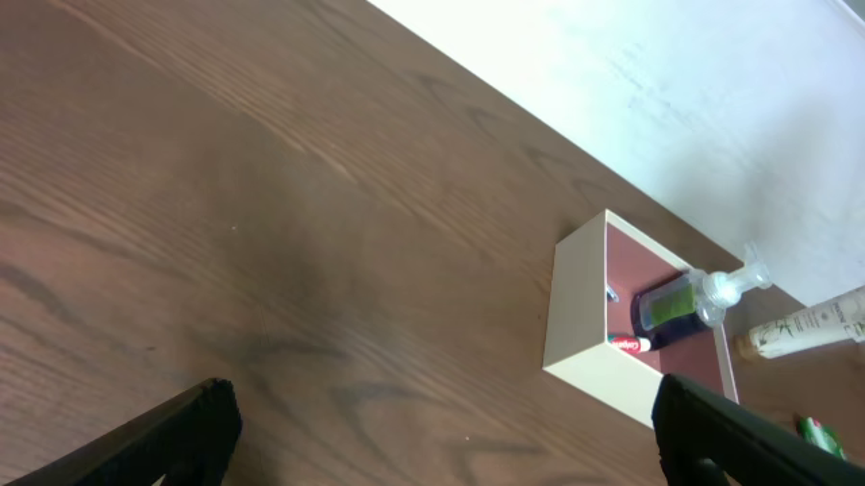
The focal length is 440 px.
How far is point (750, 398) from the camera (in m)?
0.640
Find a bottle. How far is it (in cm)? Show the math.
Pixel: (680, 308)
Edges: (635, 329), (766, 270)
Size in pixels = √((766 - 635)² + (329 - 270)²) = 144 px
Real size ≈ 16.2 cm
Distance = focal length × real size / size in pixels = 440 × 16.2 / 144 = 49.5 cm
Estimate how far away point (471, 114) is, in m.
0.652
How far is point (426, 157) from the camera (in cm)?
55.6
